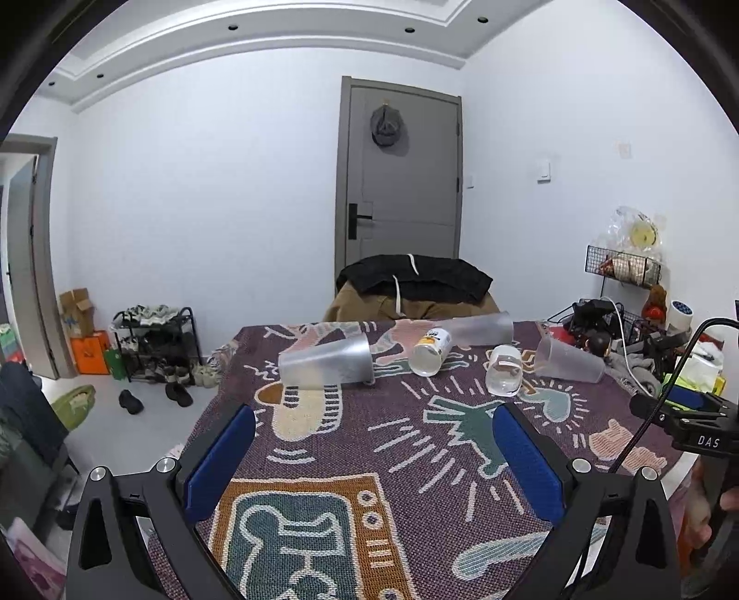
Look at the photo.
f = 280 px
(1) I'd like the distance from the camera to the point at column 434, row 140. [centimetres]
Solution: 164.9cm
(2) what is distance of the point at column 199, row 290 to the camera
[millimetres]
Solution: 1657mm
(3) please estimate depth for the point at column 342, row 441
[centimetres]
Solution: 34.2cm
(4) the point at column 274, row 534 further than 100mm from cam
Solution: yes
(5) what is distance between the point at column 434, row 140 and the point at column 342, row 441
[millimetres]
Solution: 1978mm
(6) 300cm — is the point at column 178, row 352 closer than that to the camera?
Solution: yes
